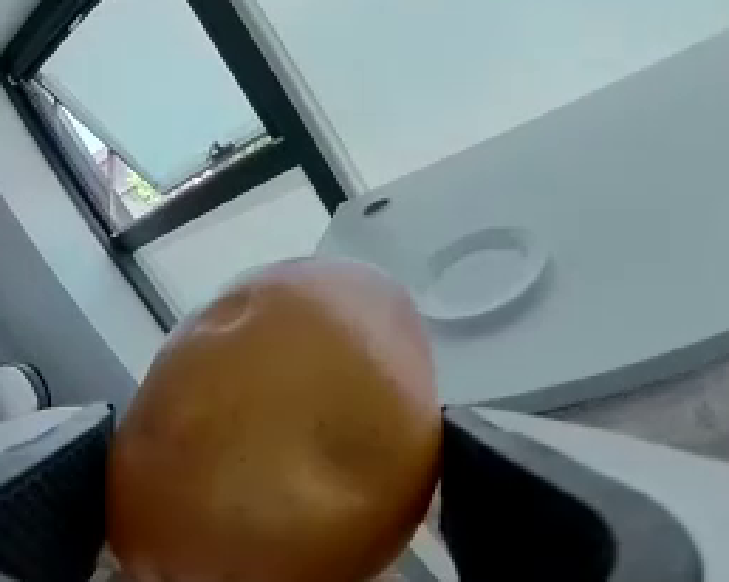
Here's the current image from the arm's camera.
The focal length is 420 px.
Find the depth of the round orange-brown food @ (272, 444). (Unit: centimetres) 8.1 centimetres
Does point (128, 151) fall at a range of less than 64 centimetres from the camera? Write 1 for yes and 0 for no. 0
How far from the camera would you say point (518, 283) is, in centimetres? 41.6 centimetres
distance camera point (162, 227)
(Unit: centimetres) 135.8 centimetres
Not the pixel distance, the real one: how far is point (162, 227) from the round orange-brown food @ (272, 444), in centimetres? 146.4 centimetres
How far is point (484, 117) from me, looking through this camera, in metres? 1.087 metres
